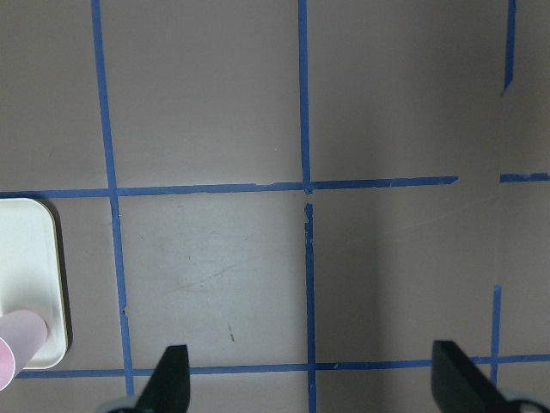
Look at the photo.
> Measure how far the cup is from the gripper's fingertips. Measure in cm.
~44.3 centimetres
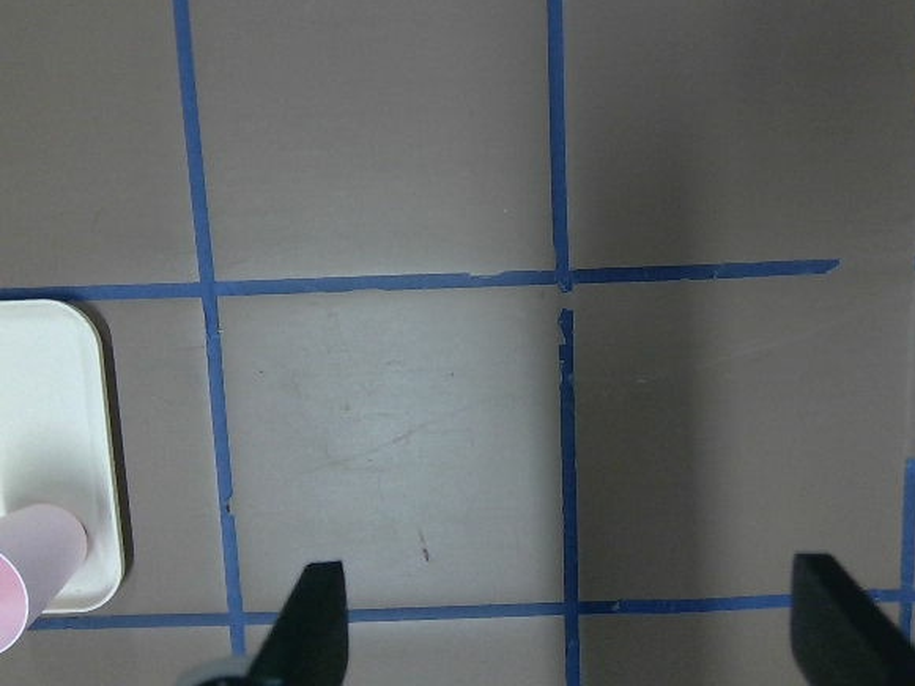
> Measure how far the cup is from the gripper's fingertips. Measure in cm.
~44.6 centimetres
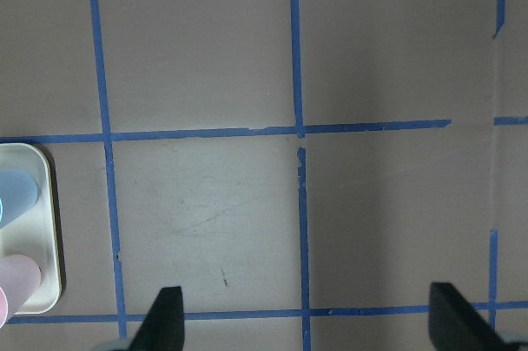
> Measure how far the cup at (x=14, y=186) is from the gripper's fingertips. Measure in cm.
~42.6 centimetres
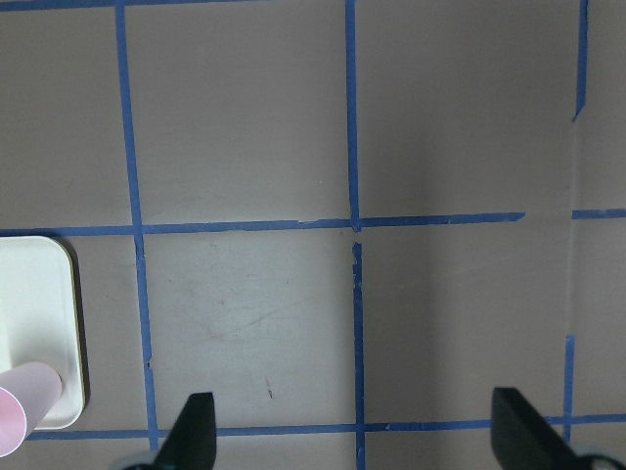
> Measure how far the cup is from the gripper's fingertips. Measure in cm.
~43.9 centimetres
